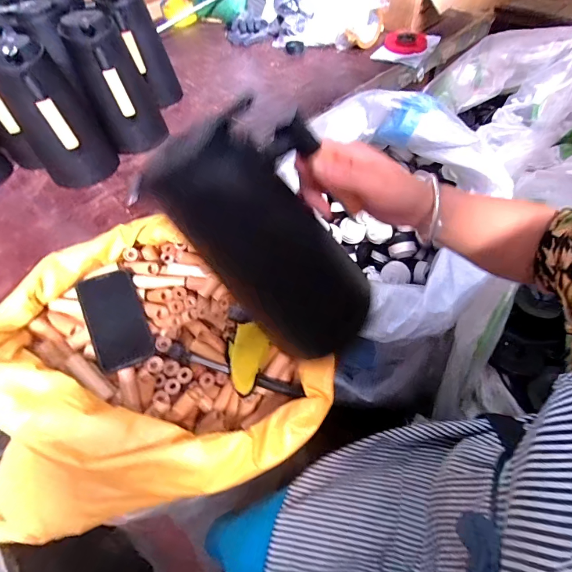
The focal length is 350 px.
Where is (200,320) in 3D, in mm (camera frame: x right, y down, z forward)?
(-139, 53, 623)

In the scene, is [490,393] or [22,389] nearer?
[22,389]

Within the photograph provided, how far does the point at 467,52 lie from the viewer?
92.3 cm

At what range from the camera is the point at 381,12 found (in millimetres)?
923

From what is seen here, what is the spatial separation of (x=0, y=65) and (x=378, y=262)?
2.676 feet

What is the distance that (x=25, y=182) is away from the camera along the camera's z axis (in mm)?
795

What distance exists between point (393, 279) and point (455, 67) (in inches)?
27.39

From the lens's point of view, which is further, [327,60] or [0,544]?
[327,60]

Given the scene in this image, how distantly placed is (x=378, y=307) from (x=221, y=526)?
1.418 feet

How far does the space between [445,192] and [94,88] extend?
2.305 feet

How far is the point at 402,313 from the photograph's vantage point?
2.037ft

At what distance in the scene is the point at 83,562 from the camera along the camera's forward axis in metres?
0.835

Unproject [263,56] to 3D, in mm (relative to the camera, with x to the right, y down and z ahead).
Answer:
(-65, -724, 1061)

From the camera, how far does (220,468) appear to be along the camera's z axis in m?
0.456

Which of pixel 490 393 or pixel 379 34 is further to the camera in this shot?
pixel 379 34

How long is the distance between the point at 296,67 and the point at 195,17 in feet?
1.797

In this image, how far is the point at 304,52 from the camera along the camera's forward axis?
3.251 feet

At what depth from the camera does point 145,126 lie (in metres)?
0.759

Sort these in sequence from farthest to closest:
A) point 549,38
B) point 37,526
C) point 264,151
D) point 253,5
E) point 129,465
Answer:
1. point 253,5
2. point 549,38
3. point 37,526
4. point 129,465
5. point 264,151

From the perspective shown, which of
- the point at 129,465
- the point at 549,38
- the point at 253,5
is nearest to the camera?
the point at 129,465

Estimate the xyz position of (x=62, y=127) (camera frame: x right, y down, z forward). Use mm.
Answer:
(-380, -277, 630)

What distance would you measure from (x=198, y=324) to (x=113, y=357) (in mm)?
132

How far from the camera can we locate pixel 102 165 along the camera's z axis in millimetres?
750
